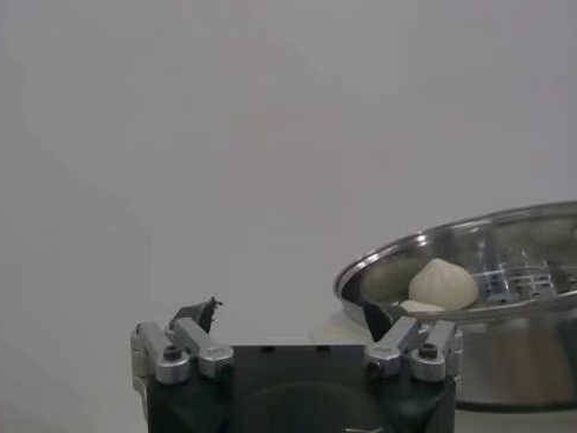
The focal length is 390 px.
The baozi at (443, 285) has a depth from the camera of 43.0 centimetres.
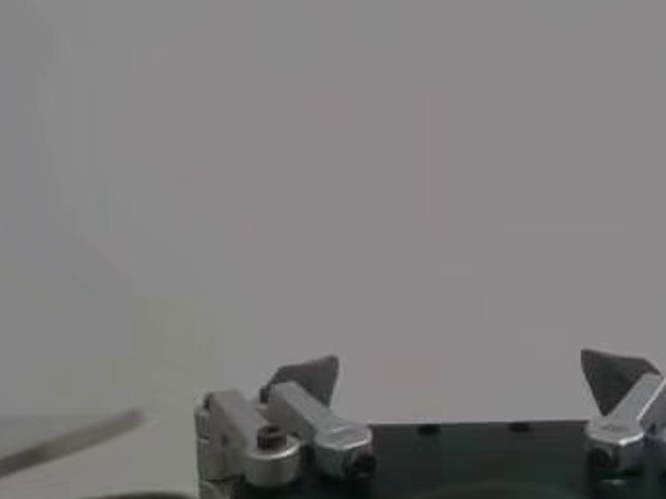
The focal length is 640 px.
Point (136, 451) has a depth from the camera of 60.7 centimetres.
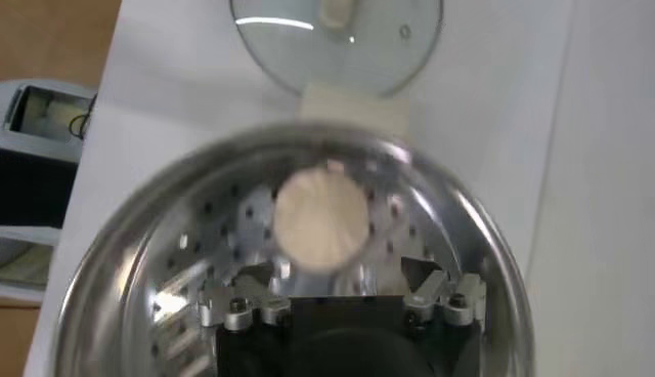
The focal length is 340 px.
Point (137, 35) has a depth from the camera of 41.7 centimetres.
